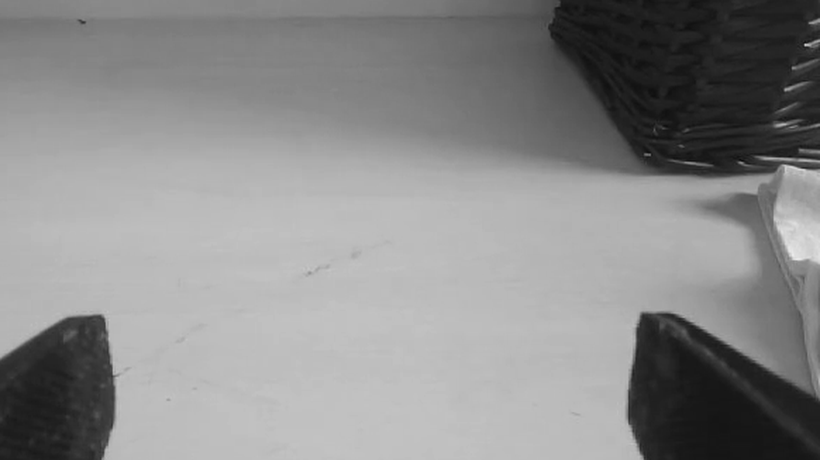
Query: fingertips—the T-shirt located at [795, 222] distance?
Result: 38.3cm away.
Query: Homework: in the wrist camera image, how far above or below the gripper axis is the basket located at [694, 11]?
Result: Roughly 2.1cm up.
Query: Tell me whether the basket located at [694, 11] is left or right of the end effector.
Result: Right for the basket located at [694, 11].
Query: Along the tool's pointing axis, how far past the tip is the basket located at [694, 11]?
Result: Close to 30.7cm.
